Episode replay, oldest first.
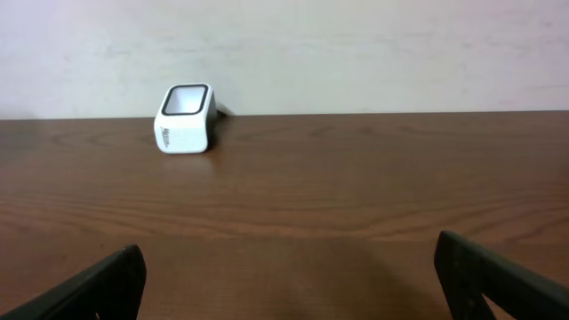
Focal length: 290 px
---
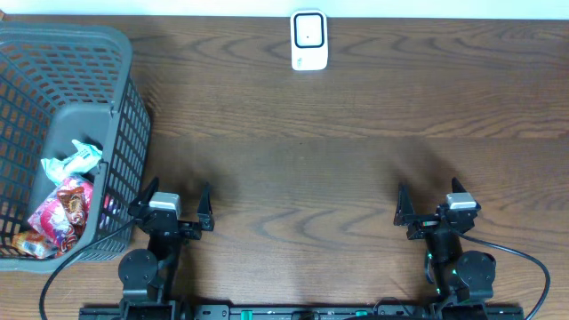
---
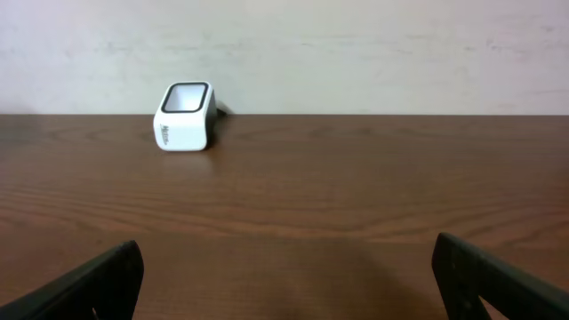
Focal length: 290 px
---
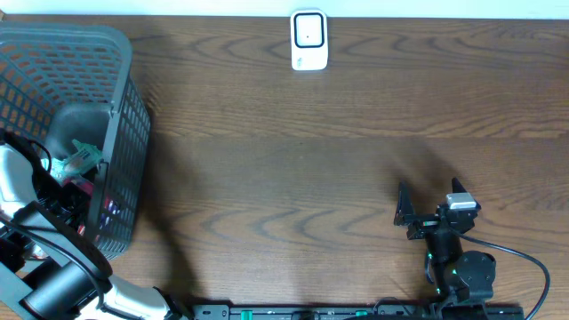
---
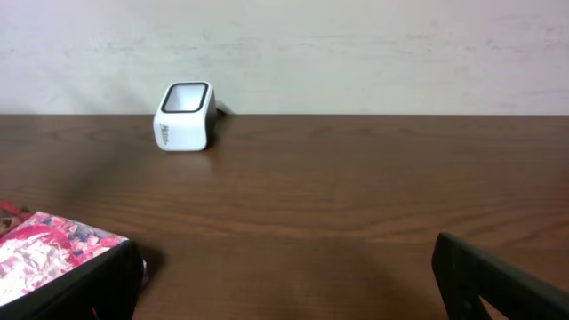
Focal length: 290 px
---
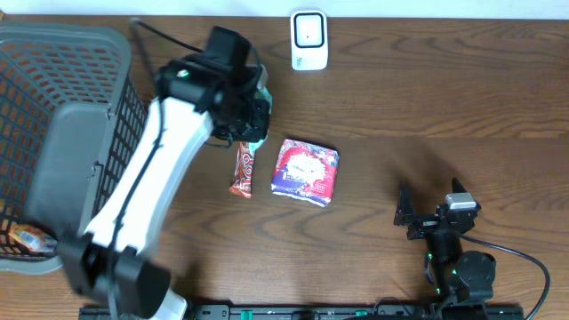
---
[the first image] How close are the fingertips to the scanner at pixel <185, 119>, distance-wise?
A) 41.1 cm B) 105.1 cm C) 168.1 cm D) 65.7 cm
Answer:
A
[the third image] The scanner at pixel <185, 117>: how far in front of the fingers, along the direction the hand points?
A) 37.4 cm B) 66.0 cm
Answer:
A
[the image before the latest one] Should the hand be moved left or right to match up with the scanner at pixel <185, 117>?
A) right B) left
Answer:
B
